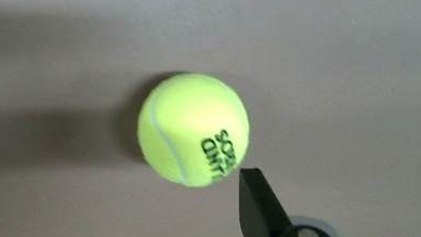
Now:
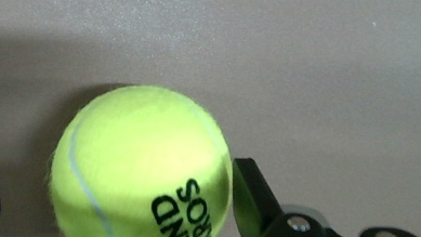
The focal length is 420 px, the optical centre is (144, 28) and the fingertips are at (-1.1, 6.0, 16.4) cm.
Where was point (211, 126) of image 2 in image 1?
[235, 98]
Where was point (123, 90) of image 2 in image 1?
[179, 77]
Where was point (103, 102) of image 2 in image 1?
[168, 85]
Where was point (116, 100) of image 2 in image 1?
[176, 84]
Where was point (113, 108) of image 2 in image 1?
[174, 89]
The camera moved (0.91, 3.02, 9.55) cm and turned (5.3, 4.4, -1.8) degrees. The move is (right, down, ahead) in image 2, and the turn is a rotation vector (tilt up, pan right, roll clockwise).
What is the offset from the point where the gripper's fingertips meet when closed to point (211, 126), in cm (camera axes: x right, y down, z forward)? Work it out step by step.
In image 1: (235, 98)
Lens distortion: small
Corrected for the turn = (235, 98) rotated by (-5.3, -4.4, 1.8) degrees = (200, 140)
Disparity in y = 140 - 126 = 14 px
Pixels from centre = 140 - 28 = 112 px
Depth = (focal length × move down - pixels from centre × move ahead) / disparity = (420 × 3.02 - 112 × 9.55) / 14 = (1268.4 - 1069.6) / 14 = 198.8 / 14 = 14.2 cm
Right of the camera = (x - centre x) × depth / focal length = (211 - 144) × 14.2 / 420 = 2.3 cm
Down from the camera = (y - centre y) × depth / focal length = (126 - 28) × 14.2 / 420 = 3.3 cm
From the fingertips = (right, down, depth) - fingertips = (2.3, 3.3, 14.2) - (-1.1, 6.0, 16.4) = (3.4, -2.7, -2.2) cm
Would the fingertips close on that exact spot? no
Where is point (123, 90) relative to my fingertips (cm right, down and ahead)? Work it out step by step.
In image 1: (179, 77)
Lens distortion: small
Corrected for the turn = (179, 77) rotated by (-5.3, -4.4, 1.8) degrees = (145, 117)
Disparity in y = 117 - 90 = 27 px
Pixels from centre = 117 - 28 = 89 px
Depth = (focal length × move down - pixels from centre × move ahead) / disparity = (420 × 3.02 - 89 × 9.55) / 27 = (1268.4 - 849.95) / 27 = 418.45 / 27 = 15.5 cm
Right of the camera = (x - centre x) × depth / focal length = (123 - 144) × 15.5 / 420 = -0.8 cm
Down from the camera = (y - centre y) × depth / focal length = (90 - 28) × 15.5 / 420 = 2.3 cm
From the fingertips = (right, down, depth) - fingertips = (-0.8, 2.3, 15.5) - (-1.1, 6.0, 16.4) = (0.3, -3.7, -0.9) cm
Would the fingertips close on that exact spot? no
